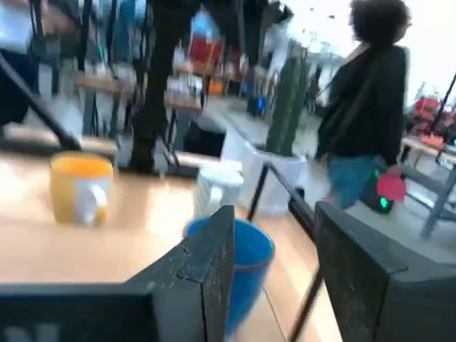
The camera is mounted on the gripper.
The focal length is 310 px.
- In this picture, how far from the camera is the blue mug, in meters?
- 0.320 m
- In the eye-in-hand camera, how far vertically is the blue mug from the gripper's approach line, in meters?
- Down by 0.133 m
